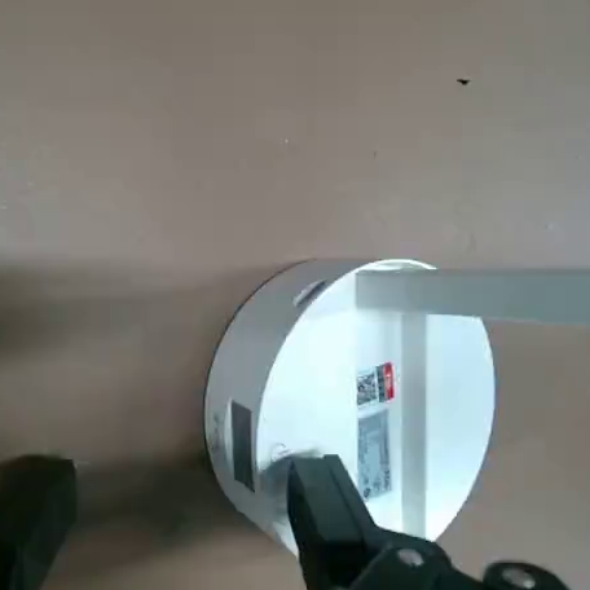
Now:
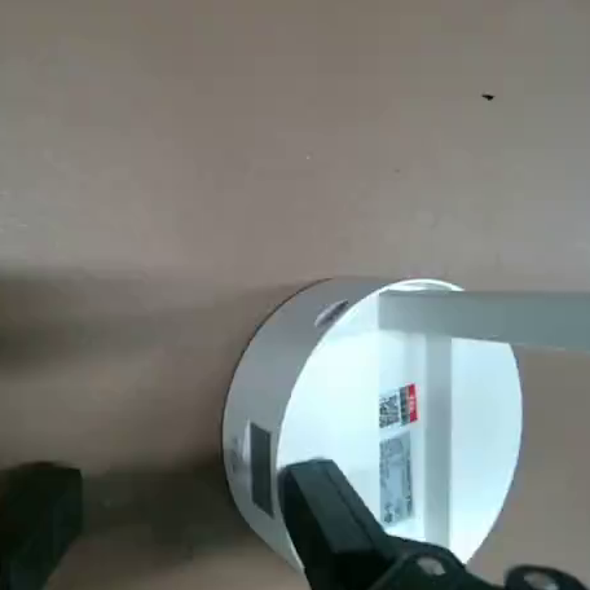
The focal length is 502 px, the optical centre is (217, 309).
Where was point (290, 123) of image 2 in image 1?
[266, 108]
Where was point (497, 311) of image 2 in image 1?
[466, 286]
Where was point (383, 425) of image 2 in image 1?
[361, 402]
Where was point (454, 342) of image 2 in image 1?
[429, 320]
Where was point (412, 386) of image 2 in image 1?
[388, 364]
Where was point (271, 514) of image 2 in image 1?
[253, 491]
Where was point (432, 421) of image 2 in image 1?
[408, 398]
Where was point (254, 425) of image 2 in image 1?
[235, 403]
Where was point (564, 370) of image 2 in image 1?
[535, 348]
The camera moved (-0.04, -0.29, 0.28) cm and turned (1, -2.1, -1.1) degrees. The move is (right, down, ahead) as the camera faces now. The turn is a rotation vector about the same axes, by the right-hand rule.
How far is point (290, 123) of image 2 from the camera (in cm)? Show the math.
Same point in image 1: (266, 108)
Lens distortion: small
With the camera's turn undone = (266, 108) rotated by (-1, 2.1, 1.1) degrees = (288, 118)
Disparity in y = 118 − 123 = -5 px, too small to triangulate
Depth ≈ 18.6 cm
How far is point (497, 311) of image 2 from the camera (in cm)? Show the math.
Same point in image 1: (466, 286)
Lens distortion: small
With the camera's turn undone = (466, 286) rotated by (-1, 2.1, 1.1) degrees = (490, 299)
Disparity in y = 299 − 311 = -12 px
Pixels from centre = 299 − 309 = -10 px
Depth = (focal length × move down − pixels from centre × move ahead) / disparity = (502 × (-0.29) − (-10) × 0.28) / (-12) = (-145.58 − (-2.8)) / (-12) = -142.78 / (-12) = 11.9 cm
